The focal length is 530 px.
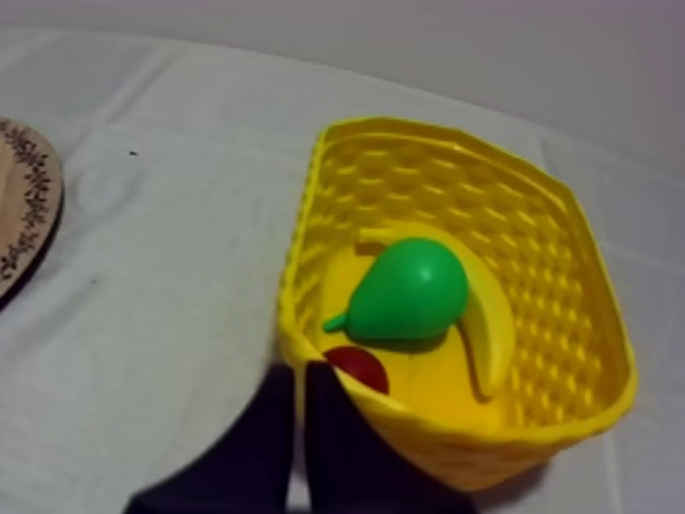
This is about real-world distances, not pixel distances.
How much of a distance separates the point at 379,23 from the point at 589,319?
1.514 ft

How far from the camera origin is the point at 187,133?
0.469m

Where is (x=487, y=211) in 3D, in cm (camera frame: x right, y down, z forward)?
(10.5, -3.3, 37.3)

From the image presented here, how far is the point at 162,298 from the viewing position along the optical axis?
33.2 cm

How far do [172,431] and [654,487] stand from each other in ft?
1.037

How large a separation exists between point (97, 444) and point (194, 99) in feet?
1.219

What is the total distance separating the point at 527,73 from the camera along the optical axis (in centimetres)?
62.1

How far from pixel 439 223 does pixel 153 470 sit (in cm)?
25.8

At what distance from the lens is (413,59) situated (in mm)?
626

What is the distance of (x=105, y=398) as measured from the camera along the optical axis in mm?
273

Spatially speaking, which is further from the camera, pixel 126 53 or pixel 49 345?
pixel 126 53

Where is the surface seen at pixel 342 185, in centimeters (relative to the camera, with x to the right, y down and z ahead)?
(0.0, -4.7, 35.0)

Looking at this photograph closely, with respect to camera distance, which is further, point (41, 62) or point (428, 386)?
point (41, 62)

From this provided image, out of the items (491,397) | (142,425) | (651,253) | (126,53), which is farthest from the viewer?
(126,53)

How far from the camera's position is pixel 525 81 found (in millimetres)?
629

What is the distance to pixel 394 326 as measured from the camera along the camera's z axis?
1.066 feet

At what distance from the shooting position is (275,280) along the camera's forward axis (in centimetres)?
36.3

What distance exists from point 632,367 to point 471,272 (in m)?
0.145

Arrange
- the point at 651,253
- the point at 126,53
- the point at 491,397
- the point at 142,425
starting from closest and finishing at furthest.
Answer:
the point at 142,425, the point at 491,397, the point at 651,253, the point at 126,53

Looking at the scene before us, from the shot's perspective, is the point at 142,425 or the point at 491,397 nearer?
the point at 142,425

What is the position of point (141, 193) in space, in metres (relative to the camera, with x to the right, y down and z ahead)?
(-0.158, -0.051, 0.398)

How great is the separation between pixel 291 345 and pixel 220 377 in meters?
0.112

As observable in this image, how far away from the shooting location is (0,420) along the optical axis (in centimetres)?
24.3
